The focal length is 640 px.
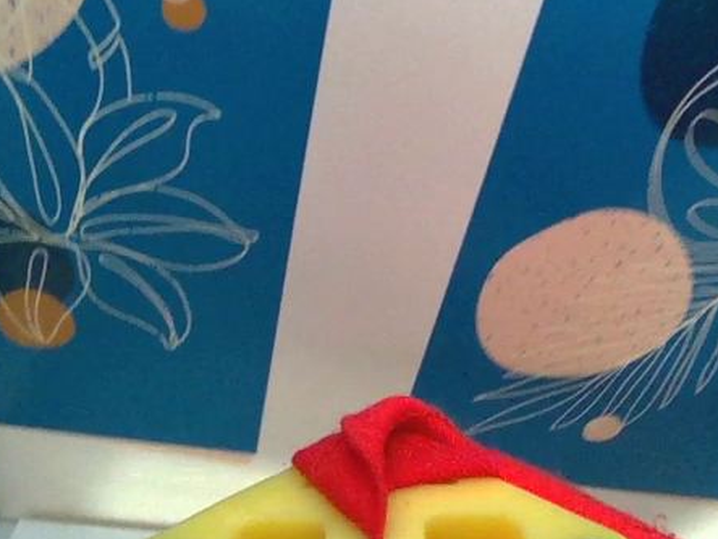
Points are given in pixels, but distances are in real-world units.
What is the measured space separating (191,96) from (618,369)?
0.411 meters

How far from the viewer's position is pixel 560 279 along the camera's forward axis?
487mm

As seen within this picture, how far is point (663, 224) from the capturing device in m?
0.459

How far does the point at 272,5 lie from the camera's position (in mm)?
366

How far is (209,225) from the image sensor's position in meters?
0.455

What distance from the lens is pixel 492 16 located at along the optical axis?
0.371m

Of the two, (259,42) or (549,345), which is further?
(549,345)

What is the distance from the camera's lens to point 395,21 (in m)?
0.372

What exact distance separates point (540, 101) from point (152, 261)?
0.972 ft

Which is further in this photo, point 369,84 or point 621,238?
point 621,238

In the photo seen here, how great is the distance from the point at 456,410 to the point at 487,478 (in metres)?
0.509

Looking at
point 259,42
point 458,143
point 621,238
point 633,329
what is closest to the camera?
point 259,42

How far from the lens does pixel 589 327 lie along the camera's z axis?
518 millimetres

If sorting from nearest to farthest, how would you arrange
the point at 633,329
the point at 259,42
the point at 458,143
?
the point at 259,42
the point at 458,143
the point at 633,329

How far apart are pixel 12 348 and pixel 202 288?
0.173 m

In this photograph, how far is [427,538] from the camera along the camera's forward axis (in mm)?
70

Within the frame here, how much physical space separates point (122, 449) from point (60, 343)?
13.2cm

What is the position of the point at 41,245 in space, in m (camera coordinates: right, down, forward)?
(-0.230, -0.018, 0.462)

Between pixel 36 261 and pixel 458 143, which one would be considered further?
pixel 36 261

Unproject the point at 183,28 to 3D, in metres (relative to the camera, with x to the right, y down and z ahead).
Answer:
(-0.104, -0.143, 0.372)

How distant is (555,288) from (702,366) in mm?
169

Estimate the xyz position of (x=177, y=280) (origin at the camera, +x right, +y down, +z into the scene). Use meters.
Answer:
(-0.137, 0.008, 0.483)

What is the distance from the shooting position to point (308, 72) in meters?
0.390
